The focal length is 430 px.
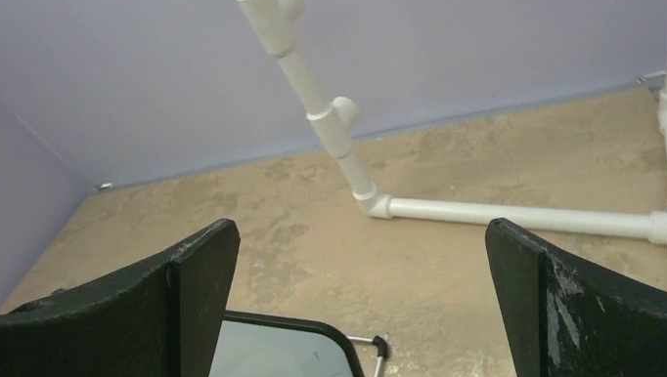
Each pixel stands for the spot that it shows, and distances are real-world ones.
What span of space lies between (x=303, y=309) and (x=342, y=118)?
241mm

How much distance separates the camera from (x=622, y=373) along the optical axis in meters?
0.069

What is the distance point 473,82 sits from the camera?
0.660 m

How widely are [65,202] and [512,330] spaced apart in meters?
1.068

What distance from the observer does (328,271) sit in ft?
1.856

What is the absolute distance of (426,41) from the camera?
63.0 centimetres

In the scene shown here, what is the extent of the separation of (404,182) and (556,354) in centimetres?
53.8

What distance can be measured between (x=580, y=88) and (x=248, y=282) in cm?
57.8

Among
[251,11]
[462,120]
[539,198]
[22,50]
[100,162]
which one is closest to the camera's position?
[251,11]

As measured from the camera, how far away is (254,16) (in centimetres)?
40.6

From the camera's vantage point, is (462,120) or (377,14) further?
(462,120)

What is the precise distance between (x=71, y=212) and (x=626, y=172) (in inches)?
41.66

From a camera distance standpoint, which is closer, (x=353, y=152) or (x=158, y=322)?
(x=158, y=322)

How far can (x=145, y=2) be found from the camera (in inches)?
26.72

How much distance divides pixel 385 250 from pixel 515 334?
1.430 ft

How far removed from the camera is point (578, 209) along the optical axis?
47.7 cm

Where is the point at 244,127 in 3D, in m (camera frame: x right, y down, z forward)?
(-0.166, -0.116, 0.820)

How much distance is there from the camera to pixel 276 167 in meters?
0.784

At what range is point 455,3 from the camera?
0.582 m

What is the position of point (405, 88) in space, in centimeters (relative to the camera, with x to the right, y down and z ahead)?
(11.9, -16.6, 69.3)

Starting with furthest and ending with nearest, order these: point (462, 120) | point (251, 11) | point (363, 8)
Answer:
point (462, 120)
point (363, 8)
point (251, 11)

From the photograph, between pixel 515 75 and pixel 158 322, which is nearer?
pixel 158 322

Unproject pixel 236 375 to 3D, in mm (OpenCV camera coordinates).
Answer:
(-71, 137, 318)
